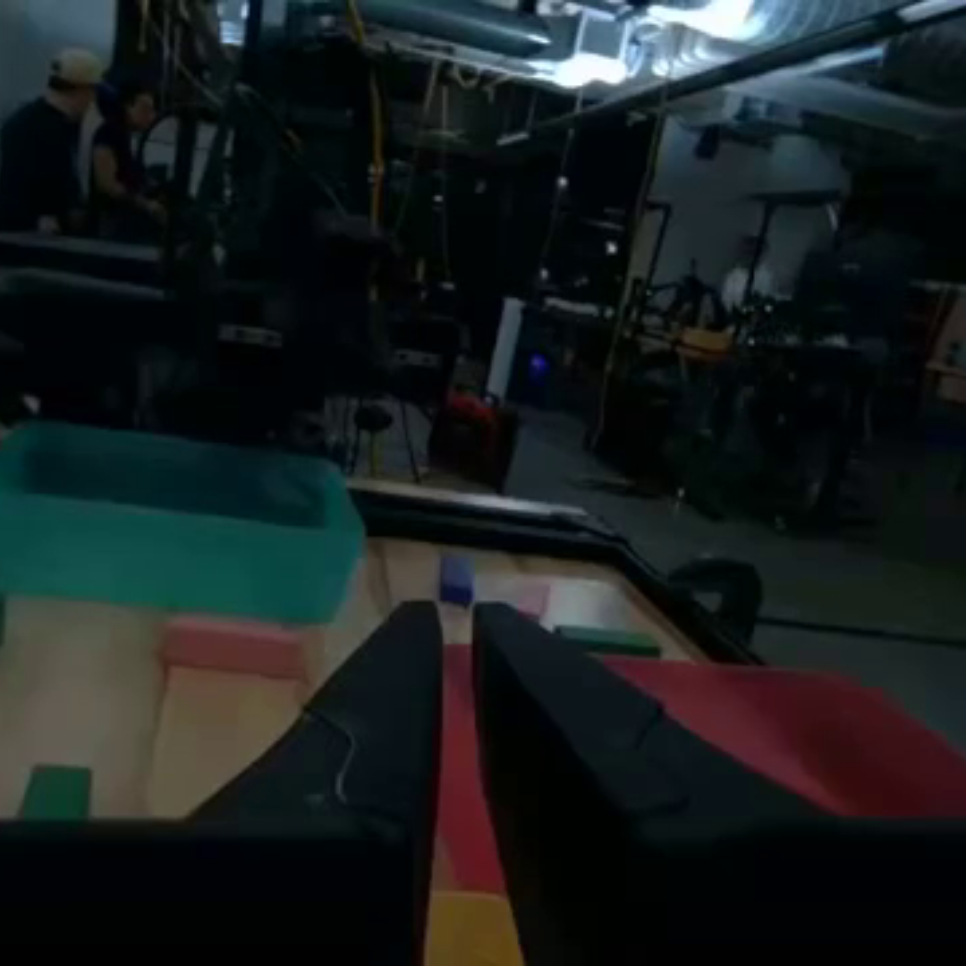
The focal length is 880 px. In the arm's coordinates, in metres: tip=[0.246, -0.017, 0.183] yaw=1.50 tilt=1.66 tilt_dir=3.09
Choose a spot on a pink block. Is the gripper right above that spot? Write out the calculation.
Pink block: at (216, 645)
Spot straight below the gripper: below the picture
Error right in the picture ~ -0.072 m
Error up in the picture ~ 0.358 m
Picture right, in the arm's axes = (cos(yaw), sin(yaw)) = (cos(1.50), sin(1.50)) = (0.071, 0.997)
Picture up, in the arm's axes = (-sin(yaw), cos(yaw)) = (-0.997, 0.071)
Move = error right * picture right + error up * picture up = -0.072 * (0.071, 0.997) + 0.358 * (-0.997, 0.071) = (-0.362, -0.046) m
New position = tip + move = (0.246, -0.017) + (-0.362, -0.046) = (-0.116, -0.063) m
Length of the move = sqrt((-0.362)**2 + (-0.046)**2) = 0.365 m
Lined up (within 0.02 m)? 0.365 >= 0.02, so no
